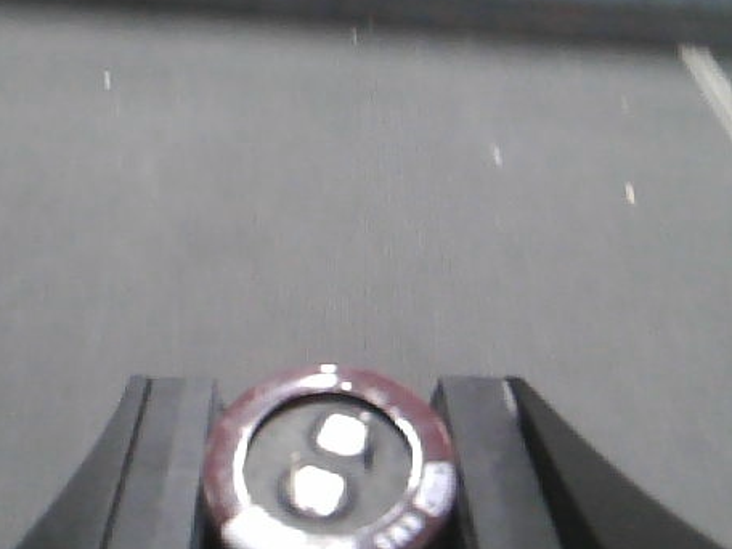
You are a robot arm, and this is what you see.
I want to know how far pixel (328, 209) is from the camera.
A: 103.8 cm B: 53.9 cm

B

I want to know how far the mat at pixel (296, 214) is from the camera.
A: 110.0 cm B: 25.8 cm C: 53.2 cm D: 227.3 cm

C

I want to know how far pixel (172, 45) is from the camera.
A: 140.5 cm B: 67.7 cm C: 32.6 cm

B

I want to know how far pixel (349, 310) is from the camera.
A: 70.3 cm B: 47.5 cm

B

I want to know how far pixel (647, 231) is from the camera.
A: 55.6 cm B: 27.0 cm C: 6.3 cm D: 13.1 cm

A

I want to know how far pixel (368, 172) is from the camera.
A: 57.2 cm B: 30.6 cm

A

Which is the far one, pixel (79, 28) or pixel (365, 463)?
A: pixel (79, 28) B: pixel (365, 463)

A

